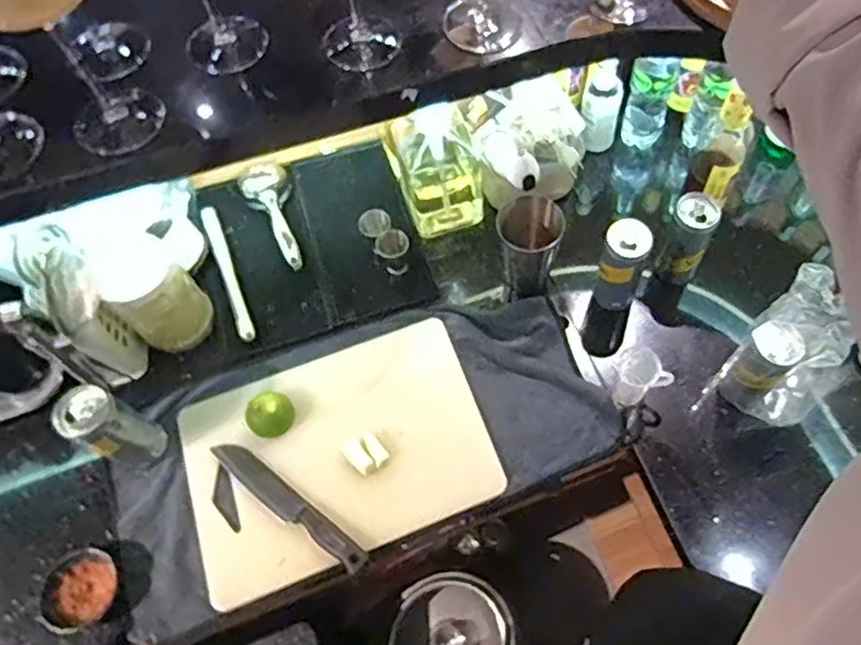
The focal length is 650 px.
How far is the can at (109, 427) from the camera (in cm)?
72.5
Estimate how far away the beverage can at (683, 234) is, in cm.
86.4
